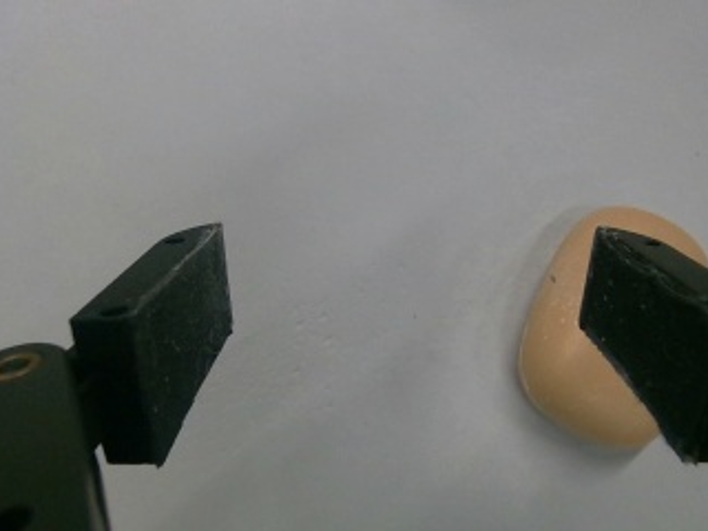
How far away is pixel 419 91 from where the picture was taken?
23.2 centimetres

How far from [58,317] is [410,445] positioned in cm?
13.9

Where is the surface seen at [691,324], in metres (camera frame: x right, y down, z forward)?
(0.054, 0.009, 0.073)

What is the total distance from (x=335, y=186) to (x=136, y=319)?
0.15 m

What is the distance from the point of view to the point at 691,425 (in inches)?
2.91

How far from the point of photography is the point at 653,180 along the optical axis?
0.21 m

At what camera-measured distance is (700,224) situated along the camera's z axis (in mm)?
204

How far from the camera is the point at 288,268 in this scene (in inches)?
7.62

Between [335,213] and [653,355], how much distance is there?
0.463 ft

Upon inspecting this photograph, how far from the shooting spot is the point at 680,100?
23.2 cm

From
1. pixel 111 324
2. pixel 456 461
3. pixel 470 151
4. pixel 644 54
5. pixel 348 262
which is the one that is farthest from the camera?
pixel 644 54

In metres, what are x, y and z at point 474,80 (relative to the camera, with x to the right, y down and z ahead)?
(0.060, -0.092, 0.235)

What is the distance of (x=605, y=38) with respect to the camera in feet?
0.81

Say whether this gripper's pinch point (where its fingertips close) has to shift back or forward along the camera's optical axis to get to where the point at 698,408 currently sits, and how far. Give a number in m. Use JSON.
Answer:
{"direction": "back", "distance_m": 0.035}

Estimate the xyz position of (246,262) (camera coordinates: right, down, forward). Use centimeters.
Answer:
(-4.3, -0.1, 19.5)

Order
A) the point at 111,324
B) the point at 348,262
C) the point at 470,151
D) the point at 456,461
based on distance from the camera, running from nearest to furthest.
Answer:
the point at 111,324 < the point at 456,461 < the point at 348,262 < the point at 470,151

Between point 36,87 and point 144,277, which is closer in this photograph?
point 144,277

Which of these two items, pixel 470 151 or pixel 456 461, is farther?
pixel 470 151

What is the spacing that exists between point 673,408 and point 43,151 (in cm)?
24.6

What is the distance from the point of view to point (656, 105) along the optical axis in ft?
0.76

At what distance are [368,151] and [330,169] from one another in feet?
0.06

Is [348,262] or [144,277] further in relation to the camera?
[348,262]

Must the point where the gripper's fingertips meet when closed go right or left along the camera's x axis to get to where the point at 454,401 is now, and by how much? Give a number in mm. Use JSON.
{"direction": "right", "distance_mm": 27}

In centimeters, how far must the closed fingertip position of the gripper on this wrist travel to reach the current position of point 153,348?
5.4

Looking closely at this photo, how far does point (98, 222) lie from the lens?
20.1 cm

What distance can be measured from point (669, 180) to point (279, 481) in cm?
20.9

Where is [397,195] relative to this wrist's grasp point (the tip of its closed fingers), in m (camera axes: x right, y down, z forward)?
(0.009, -0.026, 0.101)
